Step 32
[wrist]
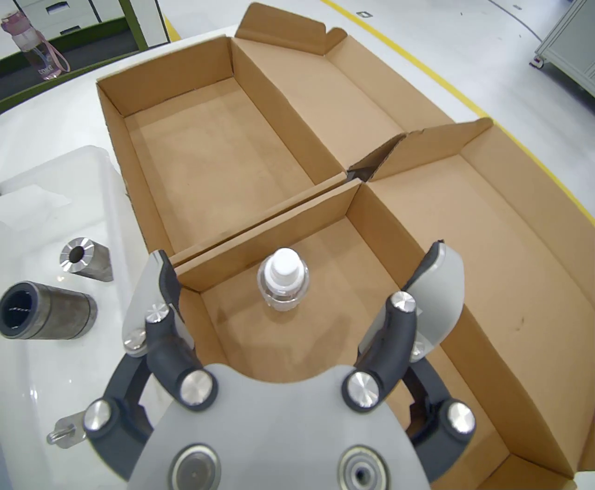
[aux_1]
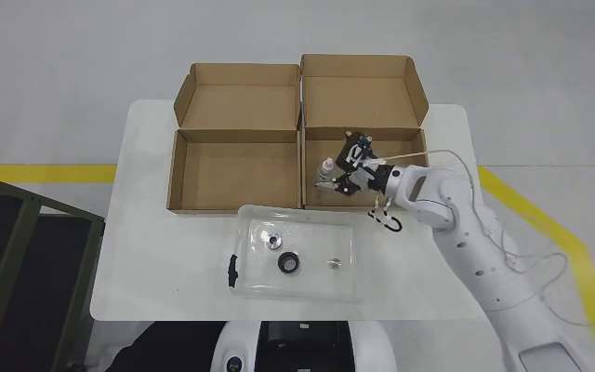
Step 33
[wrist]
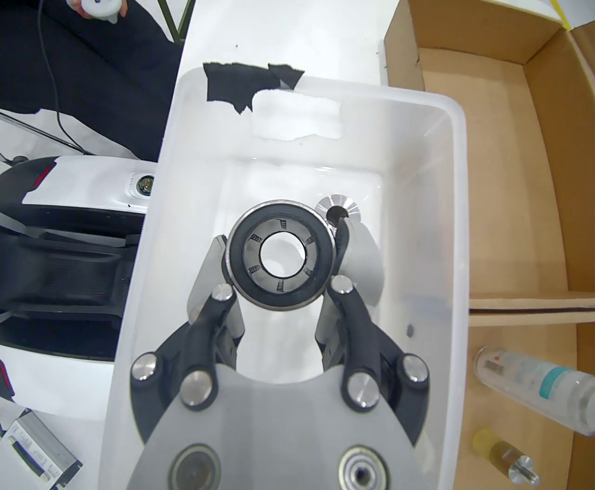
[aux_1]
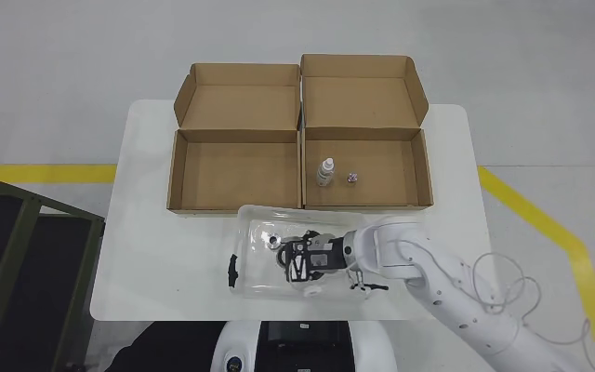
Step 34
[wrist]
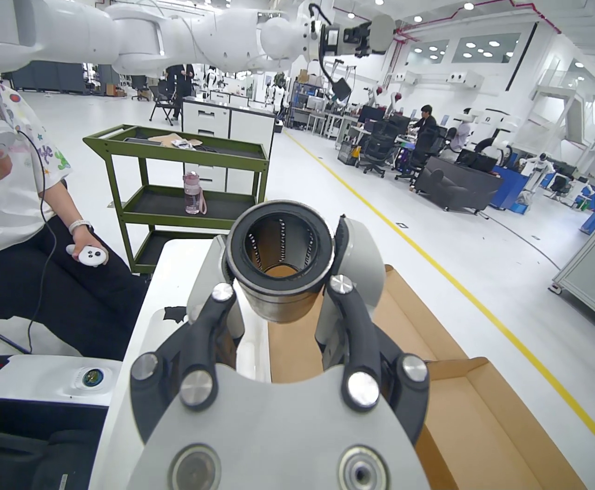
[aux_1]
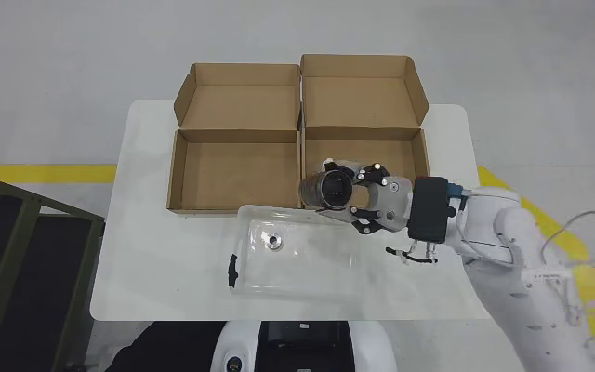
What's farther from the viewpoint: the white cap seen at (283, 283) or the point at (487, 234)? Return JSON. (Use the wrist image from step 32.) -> {"answer": "point at (487, 234)"}
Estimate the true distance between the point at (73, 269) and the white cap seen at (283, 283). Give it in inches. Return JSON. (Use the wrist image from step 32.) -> {"answer_in": 8.9}
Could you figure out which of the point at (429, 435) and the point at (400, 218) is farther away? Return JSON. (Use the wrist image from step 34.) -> {"answer": "point at (400, 218)"}
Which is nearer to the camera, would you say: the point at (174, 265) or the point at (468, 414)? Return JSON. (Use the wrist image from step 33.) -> {"answer": "point at (174, 265)"}
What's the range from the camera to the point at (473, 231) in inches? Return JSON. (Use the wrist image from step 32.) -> {"answer_in": 9.1}
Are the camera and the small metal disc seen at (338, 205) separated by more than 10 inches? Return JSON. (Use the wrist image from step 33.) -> {"answer": false}
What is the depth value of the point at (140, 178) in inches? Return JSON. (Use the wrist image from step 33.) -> {"answer_in": 18.1}
